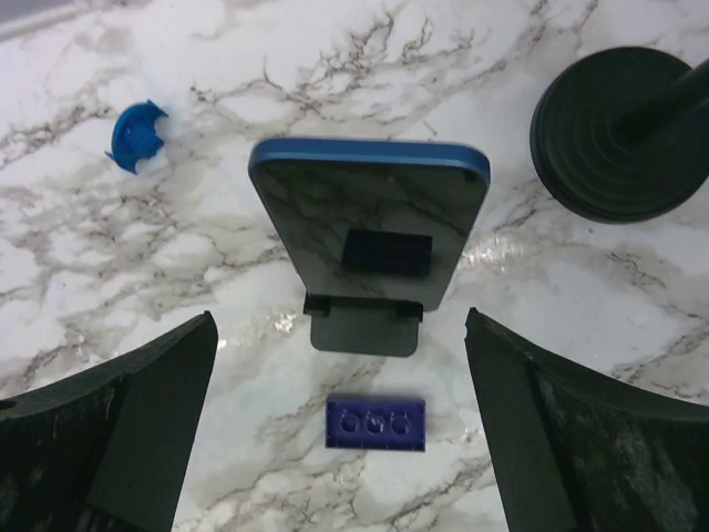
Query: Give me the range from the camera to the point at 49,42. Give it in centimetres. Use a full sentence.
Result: The z-distance from the camera to the point at 49,42 is 31.7 centimetres.
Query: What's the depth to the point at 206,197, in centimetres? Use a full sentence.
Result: Looking through the camera, the point at 206,197 is about 30.3 centimetres away.
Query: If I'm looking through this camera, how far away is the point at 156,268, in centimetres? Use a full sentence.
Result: Measured from the camera, the point at 156,268 is 30.4 centimetres away.
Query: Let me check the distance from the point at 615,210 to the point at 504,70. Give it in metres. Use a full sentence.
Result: The 3D distance between the point at 615,210 and the point at 504,70 comes to 0.117 metres.
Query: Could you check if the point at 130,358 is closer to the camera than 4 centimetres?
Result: No
